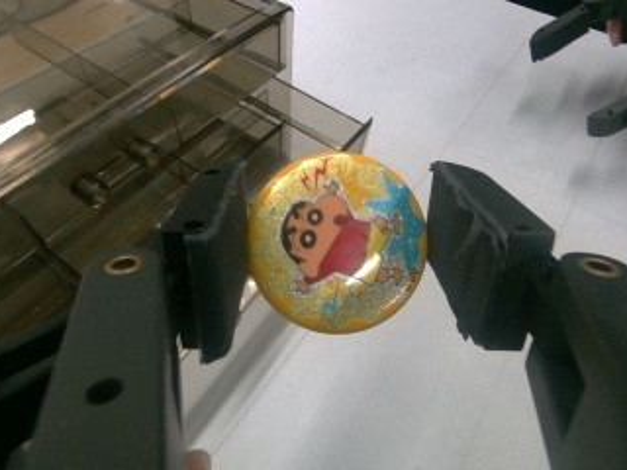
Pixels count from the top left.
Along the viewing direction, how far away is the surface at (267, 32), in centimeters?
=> 20.4
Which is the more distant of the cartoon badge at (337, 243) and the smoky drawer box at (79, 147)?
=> smoky drawer box
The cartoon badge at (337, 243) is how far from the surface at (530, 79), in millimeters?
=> 358
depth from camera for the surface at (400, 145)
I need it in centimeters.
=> 30.7
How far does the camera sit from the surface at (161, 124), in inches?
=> 7.0
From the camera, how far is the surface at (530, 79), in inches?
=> 14.5
